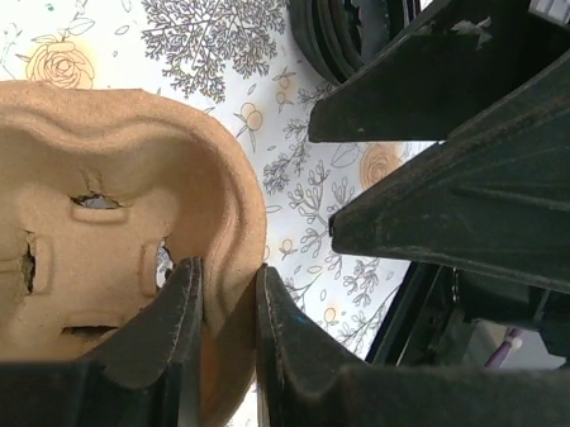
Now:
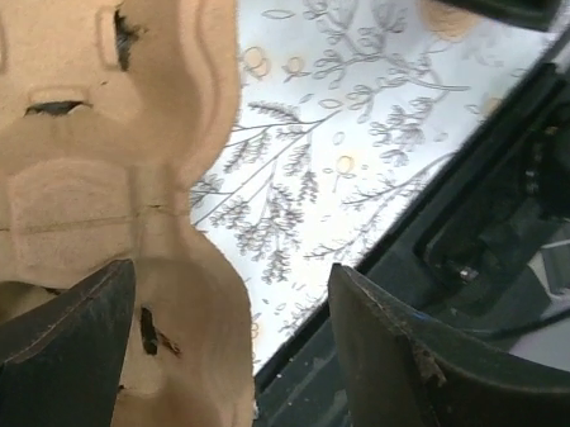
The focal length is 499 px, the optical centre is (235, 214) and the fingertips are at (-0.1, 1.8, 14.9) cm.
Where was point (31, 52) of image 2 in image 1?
[76, 277]
